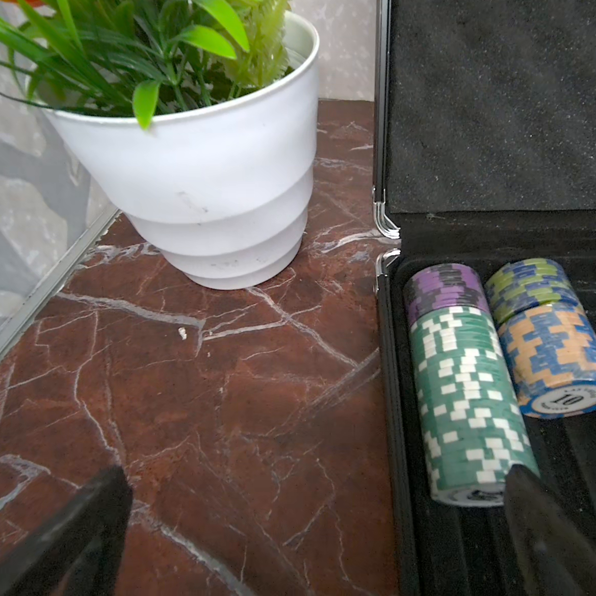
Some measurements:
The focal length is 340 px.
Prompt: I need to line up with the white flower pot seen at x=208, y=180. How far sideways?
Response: The horizontal offset in the image from the tool tip to the white flower pot seen at x=208, y=180 is 5.2 centimetres to the left.

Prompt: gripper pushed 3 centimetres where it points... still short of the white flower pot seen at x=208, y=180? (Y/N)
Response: Y

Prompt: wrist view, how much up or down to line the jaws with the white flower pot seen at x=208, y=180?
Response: In the wrist view, the vertical jog that puts the tool tip in line with the white flower pot seen at x=208, y=180 is 6.2 centimetres up.

